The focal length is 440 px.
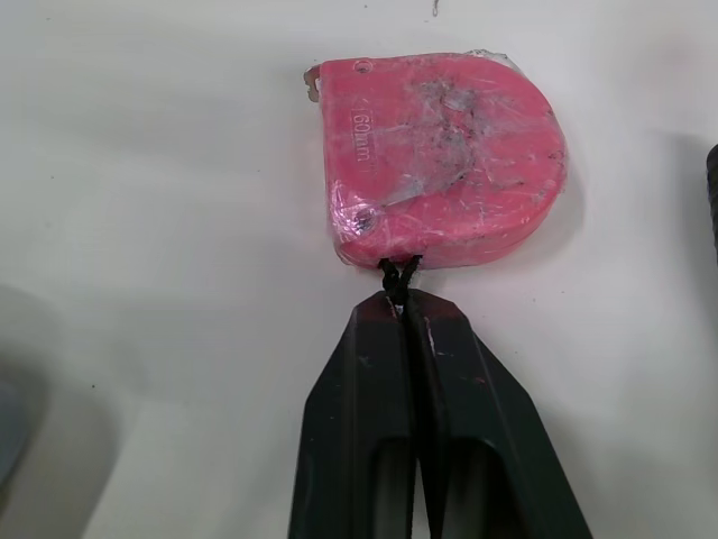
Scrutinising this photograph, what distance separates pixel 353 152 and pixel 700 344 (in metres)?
0.086

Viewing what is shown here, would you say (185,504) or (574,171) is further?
(574,171)

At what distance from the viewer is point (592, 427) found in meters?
0.088

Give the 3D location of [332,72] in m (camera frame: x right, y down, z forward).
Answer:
(-0.007, -0.048, 0.107)

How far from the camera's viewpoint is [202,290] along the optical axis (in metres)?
0.100

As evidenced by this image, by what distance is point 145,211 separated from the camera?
10.8cm

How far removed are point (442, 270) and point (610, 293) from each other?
3.8 centimetres

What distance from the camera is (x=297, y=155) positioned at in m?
0.114

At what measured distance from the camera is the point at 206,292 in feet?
0.326

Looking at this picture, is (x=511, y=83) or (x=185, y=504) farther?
(x=511, y=83)

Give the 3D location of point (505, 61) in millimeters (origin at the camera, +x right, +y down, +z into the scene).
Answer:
(35, -51, 108)

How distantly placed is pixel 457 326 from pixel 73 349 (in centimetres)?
8.1

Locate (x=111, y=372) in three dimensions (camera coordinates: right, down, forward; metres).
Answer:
(-0.052, 0.021, 0.091)

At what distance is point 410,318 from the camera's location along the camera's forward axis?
92 millimetres

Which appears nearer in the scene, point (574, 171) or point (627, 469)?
point (627, 469)

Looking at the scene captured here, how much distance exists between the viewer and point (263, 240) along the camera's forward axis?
4.12 inches

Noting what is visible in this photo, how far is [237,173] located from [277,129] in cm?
1.7

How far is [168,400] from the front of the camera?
89 millimetres

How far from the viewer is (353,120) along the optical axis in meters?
0.100

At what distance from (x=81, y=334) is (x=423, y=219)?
78mm
